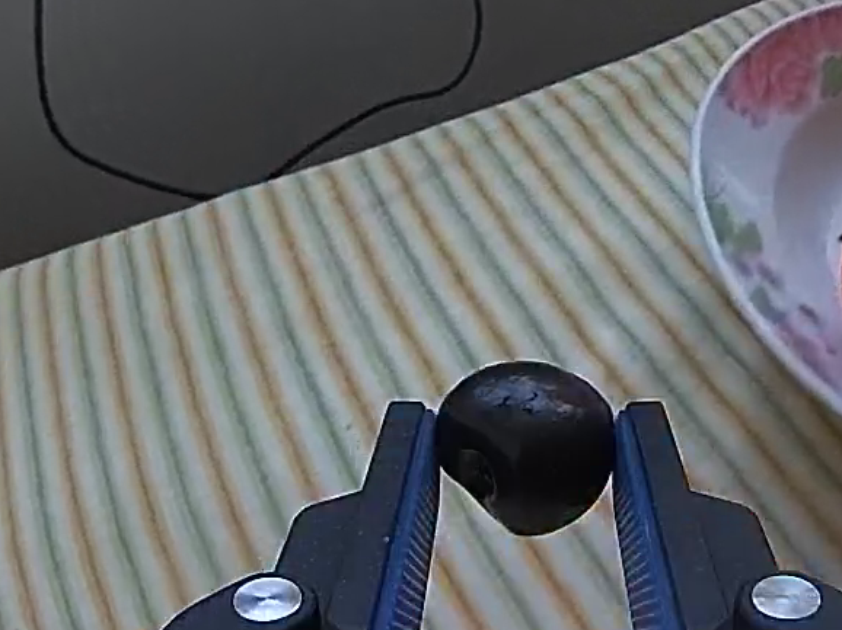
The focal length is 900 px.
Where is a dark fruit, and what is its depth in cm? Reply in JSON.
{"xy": [523, 429], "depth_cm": 11.2}
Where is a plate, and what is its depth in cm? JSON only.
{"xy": [815, 102], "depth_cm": 25.1}
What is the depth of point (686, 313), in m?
0.225
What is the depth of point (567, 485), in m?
0.112
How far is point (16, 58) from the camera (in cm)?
38.3
